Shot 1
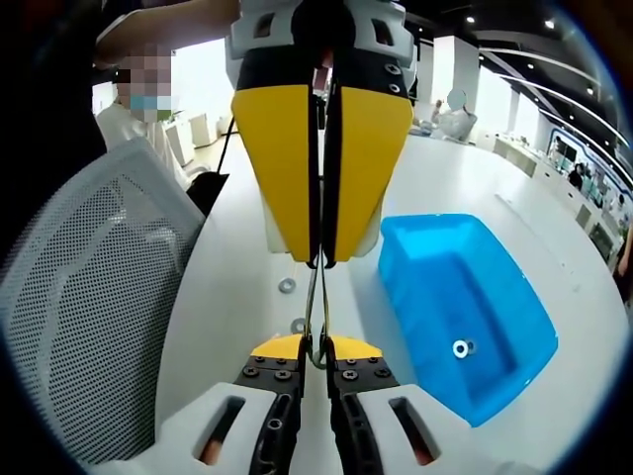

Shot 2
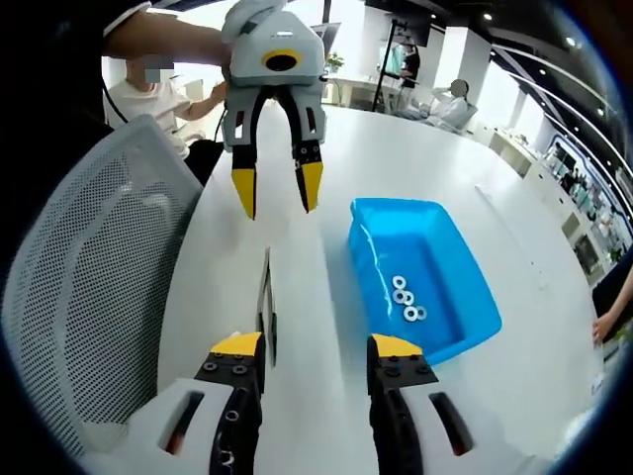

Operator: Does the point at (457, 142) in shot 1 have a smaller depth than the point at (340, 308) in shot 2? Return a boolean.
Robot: False
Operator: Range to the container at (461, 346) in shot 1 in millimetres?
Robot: 124
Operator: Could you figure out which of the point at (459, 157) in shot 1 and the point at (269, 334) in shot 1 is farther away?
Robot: point at (459, 157) in shot 1
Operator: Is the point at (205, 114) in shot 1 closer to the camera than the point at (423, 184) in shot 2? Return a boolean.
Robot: False
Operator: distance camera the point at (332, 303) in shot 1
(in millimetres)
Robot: 169
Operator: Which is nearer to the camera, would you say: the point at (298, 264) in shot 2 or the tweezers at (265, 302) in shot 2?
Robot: tweezers at (265, 302) in shot 2
